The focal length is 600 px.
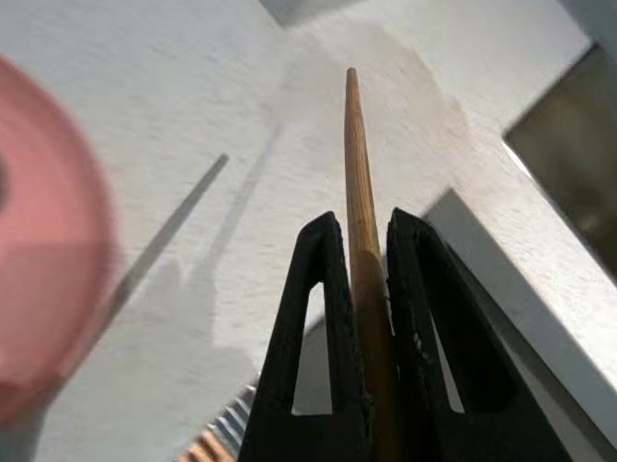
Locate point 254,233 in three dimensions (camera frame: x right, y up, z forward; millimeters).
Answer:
(-30, -2, 325)

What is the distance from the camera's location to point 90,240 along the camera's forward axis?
0.888 feet

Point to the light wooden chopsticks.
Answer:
(358,147)

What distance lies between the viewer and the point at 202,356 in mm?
278

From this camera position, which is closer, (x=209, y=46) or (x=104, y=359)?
(x=104, y=359)

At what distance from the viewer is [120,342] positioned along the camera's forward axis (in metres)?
0.263

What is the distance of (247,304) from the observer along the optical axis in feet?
0.996

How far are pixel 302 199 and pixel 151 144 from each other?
0.300 ft

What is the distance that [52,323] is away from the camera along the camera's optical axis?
25.1 centimetres

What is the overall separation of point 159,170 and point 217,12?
13.3 cm

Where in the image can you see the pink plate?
[39,285]

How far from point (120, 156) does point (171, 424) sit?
0.443 feet

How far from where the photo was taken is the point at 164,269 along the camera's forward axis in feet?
0.947

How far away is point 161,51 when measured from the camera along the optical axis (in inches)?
13.78

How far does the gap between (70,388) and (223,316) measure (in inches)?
3.06

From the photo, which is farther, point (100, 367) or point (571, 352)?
point (571, 352)

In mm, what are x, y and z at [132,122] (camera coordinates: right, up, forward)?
(-92, 56, 317)

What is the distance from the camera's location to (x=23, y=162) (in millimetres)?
266
